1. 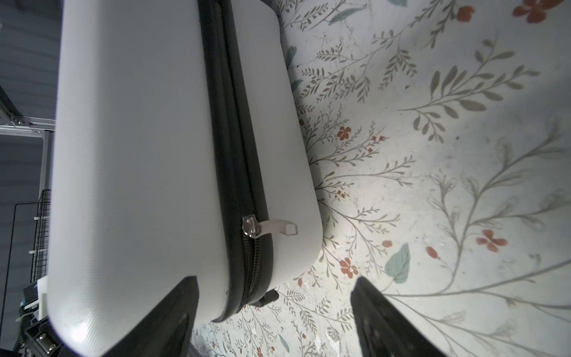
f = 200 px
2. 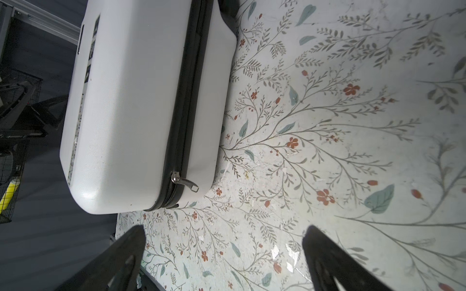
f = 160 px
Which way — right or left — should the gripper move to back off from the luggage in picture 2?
right
